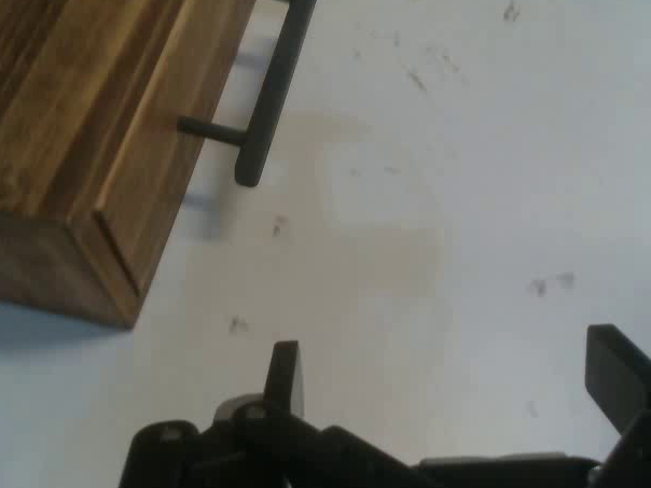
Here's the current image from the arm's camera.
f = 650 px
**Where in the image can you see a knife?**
knife not visible

**Let me know the depth of the handle. Answer in cm.**
40.4 centimetres

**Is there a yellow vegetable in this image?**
nope

